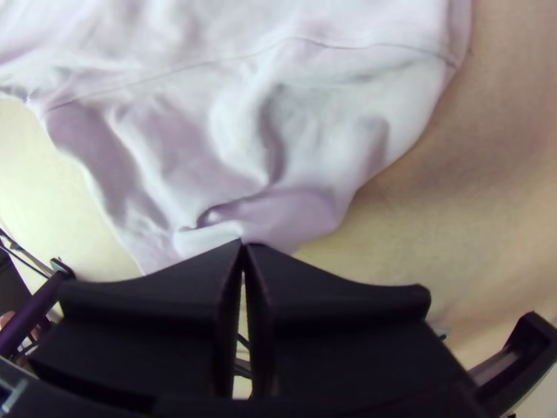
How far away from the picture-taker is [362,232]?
0.138 metres

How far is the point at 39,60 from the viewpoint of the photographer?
0.336 feet

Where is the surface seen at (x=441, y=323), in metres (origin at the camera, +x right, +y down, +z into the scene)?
(0.134, 0.096, 0.171)

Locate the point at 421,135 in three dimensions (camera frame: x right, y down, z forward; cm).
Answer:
(6.6, -3.1, 10.5)

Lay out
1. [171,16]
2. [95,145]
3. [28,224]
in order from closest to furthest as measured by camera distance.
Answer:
[171,16], [95,145], [28,224]

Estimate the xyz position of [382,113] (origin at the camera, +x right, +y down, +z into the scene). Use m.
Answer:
(0.042, -0.036, 0.094)

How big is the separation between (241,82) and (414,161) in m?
0.086

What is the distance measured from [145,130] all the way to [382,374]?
133 mm

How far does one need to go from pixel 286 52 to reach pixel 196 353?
0.099 meters

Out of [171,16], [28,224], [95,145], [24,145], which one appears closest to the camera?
[171,16]

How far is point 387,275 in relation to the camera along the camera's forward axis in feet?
0.496

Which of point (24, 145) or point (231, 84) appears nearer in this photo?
point (231, 84)

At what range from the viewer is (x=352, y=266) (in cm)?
15.1

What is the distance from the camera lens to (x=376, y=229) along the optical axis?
0.135m

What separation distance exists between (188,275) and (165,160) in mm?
79

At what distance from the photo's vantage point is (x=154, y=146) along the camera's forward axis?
0.118m

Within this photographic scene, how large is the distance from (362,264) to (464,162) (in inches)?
3.15

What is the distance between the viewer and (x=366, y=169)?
107 millimetres

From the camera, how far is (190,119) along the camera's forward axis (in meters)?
0.114

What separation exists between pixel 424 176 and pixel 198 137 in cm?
11.1

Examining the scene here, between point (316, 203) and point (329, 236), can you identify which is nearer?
point (316, 203)

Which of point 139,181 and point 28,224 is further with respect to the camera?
point 28,224

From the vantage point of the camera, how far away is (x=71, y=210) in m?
0.178
